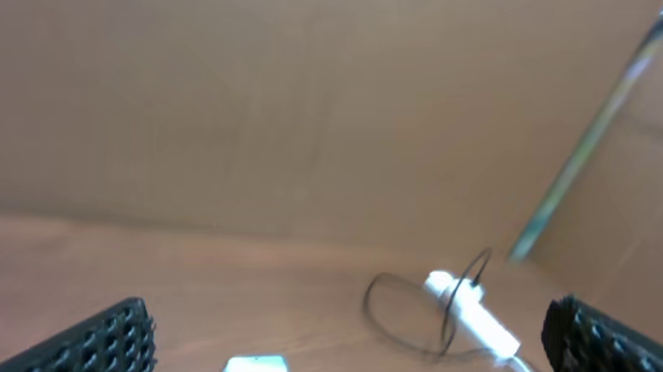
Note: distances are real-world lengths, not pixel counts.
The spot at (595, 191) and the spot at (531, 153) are 23.1 centimeters apart.
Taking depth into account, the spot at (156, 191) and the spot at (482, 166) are 68.5 centimeters apart.
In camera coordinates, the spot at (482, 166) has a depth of 89.9 centimeters.
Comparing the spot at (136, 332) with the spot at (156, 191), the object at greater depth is the spot at (156, 191).
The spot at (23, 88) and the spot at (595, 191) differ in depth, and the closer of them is the spot at (23, 88).
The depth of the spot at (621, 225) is 93.6 centimeters.
